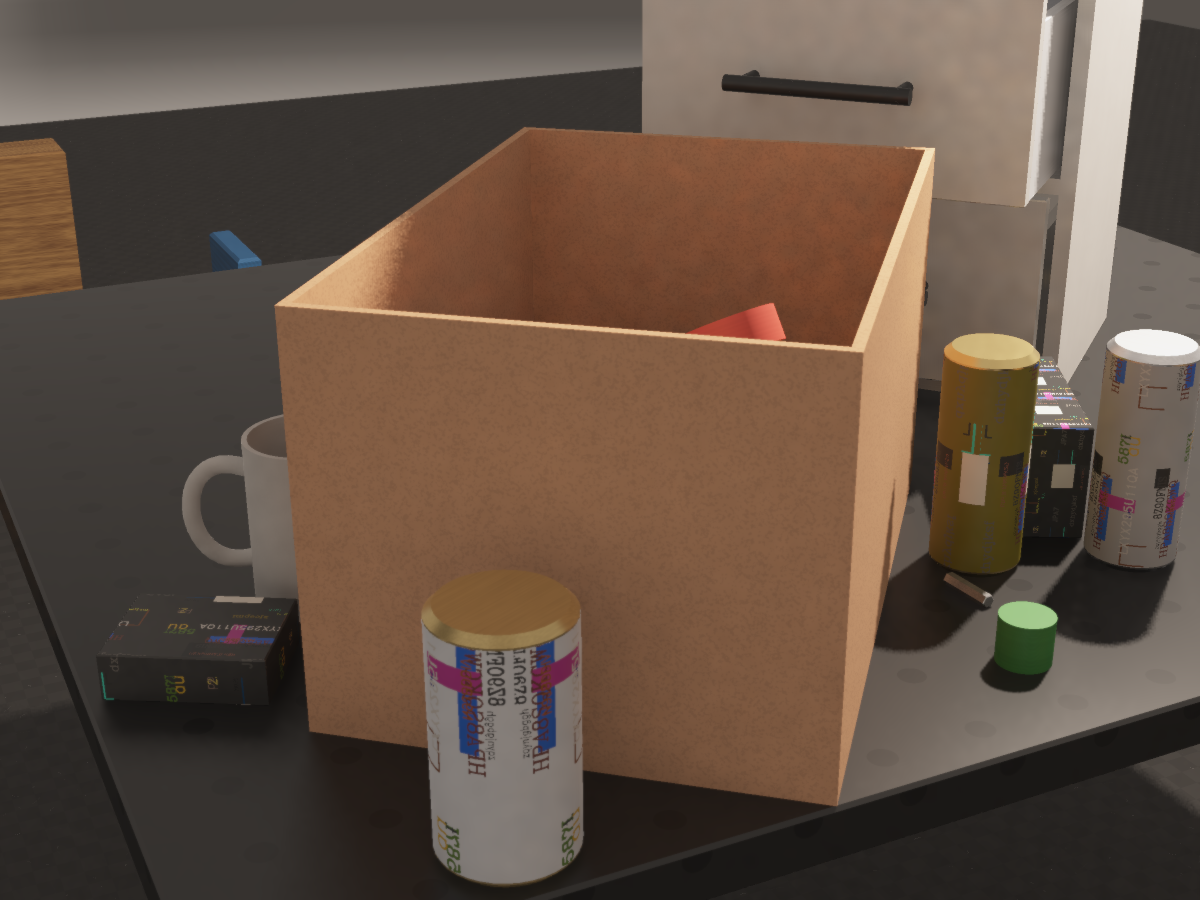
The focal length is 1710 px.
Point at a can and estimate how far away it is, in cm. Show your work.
Position in the image: (983, 453)
Edge pixels: (974, 576), (993, 334)
Span in the image = sqrt((993 - 974)^2 + (576 - 334)^2) = 243 px
Physical span ≈ 14.0 cm
Depth = focal length * physical span / span in the image = 1710 * 14.0 / 243 = 98.5 cm
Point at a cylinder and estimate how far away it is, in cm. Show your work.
Position in the image: (1025, 637)
Edge pixels: (1021, 673), (1029, 602)
Span in the image = sqrt((1029 - 1021)^2 + (673 - 602)^2) = 71 px
Physical span ≈ 3.8 cm
Depth = focal length * physical span / span in the image = 1710 * 3.8 / 71 = 91.5 cm
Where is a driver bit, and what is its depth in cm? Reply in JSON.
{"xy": [968, 589], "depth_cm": 96.5}
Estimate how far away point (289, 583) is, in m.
0.938
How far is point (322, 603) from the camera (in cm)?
81.2
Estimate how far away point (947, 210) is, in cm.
120.7
